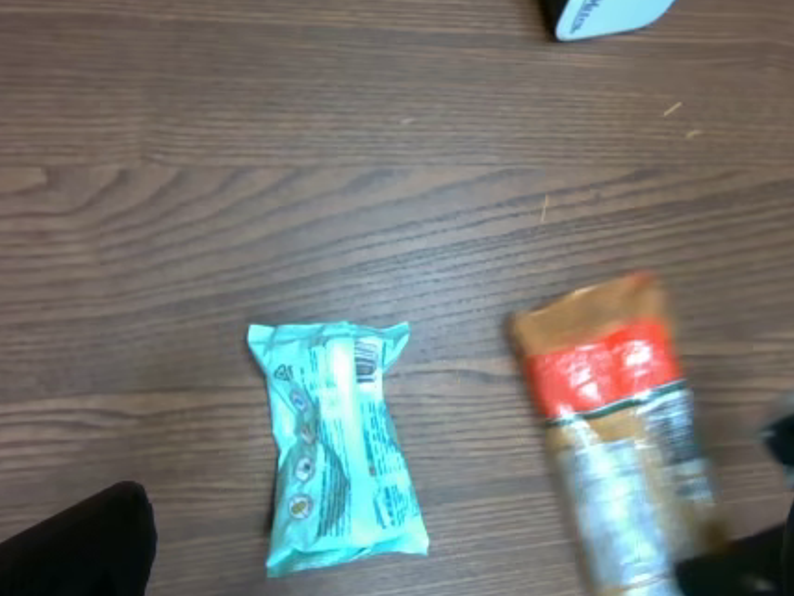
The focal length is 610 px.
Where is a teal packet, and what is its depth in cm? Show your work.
Location: (347, 505)
Edges: (329, 323), (348, 562)
Span in the image = sqrt((348 - 329)**2 + (562 - 323)**2) = 240 px
Physical span ~ 12.4 cm
Distance from the camera = focal length * physical span / span in the image = 610 * 12.4 / 240 = 31.5 cm
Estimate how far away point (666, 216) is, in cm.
41.4
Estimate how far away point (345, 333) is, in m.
0.325
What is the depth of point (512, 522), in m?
0.358
